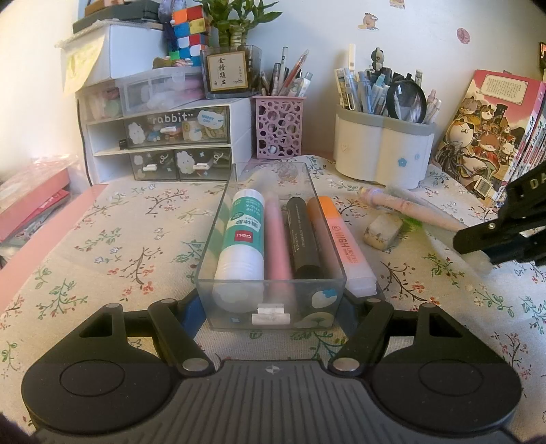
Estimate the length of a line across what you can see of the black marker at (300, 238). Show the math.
Physical span ≈ 1.9 cm
Edges: (288, 241), (315, 236)
Apparent span = √((315 - 288)² + (241 - 236)²) = 27 px
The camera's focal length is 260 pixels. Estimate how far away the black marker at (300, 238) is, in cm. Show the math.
Depth = focal length · physical span / apparent span = 260 · 1.9 / 27 = 18.3 cm
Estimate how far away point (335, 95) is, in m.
0.36
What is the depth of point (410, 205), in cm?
20.9
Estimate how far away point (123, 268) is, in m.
0.18
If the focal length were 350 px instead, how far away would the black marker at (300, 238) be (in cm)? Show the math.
Depth = focal length · physical span / apparent span = 350 · 1.9 / 27 = 24.6 cm
